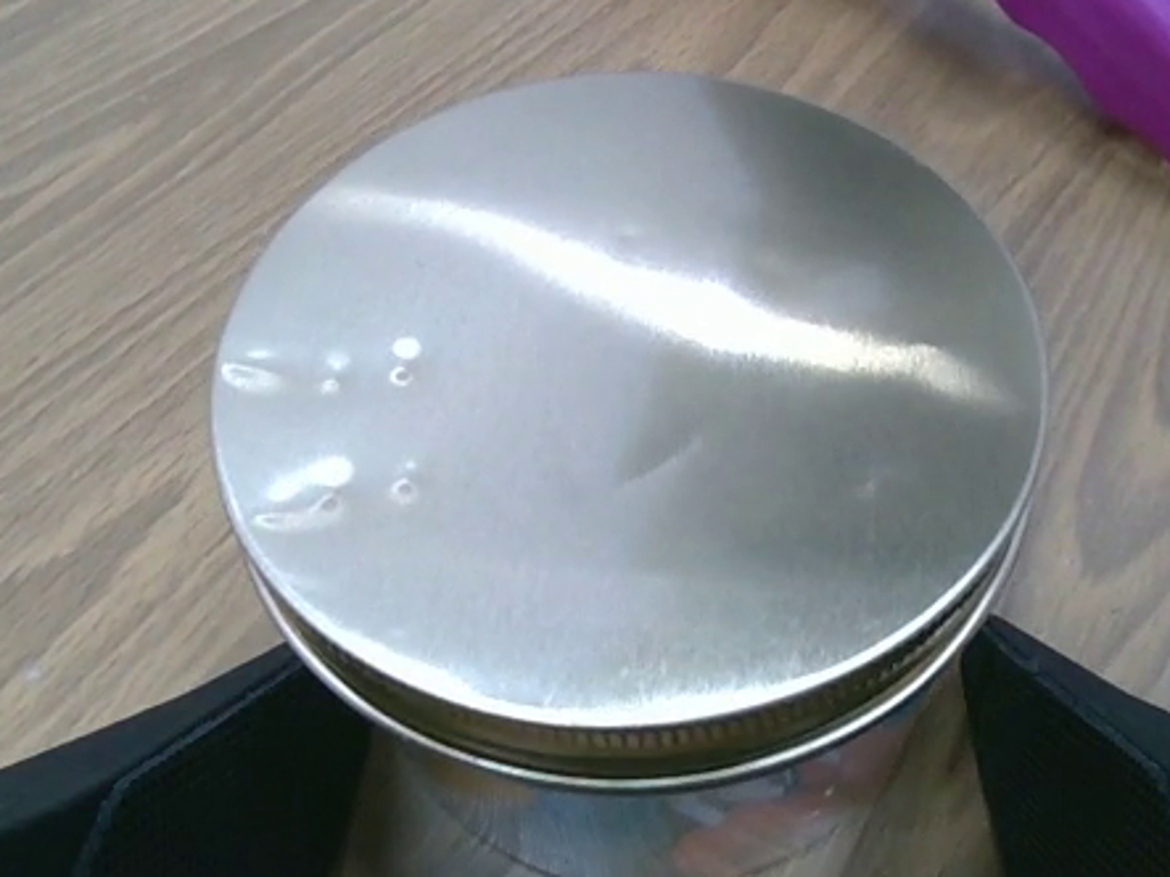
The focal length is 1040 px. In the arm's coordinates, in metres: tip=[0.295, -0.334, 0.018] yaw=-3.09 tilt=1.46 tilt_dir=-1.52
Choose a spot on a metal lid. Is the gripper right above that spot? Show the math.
Metal lid: at (629, 389)
Going straight down, the gripper lands at: (665, 636)
Error right in the picture ≈ -0.002 m
Error up in the picture ≈ -0.003 m
Picture right, in the arm's axes = (cos(yaw), sin(yaw)) = (cos(-3.09), sin(-3.09)) = (-0.999, -0.052)
Picture up, in the arm's axes = (-sin(yaw), cos(yaw)) = (0.052, -0.999)
Move = error right × picture right + error up × picture up = -0.002 × (-0.999, -0.052) + (-0.003) × (0.052, -0.999) = (0.002, 0.003) m
New position = tip + move = (0.295, -0.334) + (0.002, 0.003) = (0.297, -0.331) m
Distance to move = √(0.002² + 0.003²) = 0.004 m
Lined up (within 0.02 m)? 0.004 < 0.02, so yes
